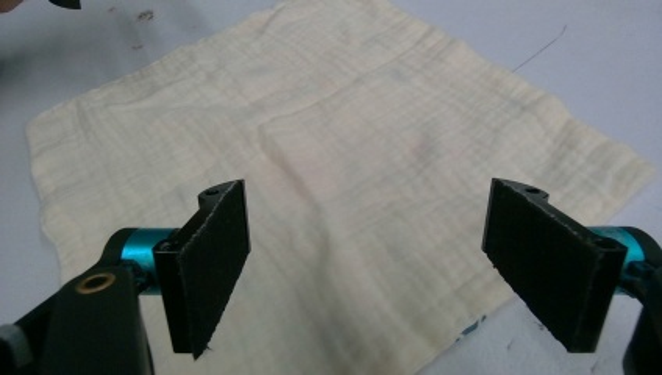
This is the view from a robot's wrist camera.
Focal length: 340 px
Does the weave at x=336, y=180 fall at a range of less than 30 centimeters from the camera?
yes
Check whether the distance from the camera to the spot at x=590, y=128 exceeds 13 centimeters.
yes
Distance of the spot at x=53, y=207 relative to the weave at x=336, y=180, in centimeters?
~17.8 centimeters
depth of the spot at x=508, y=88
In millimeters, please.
~207 millimeters
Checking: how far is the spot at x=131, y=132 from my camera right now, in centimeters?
~23.8 centimeters
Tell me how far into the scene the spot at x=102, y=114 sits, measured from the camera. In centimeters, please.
~25.5 centimeters
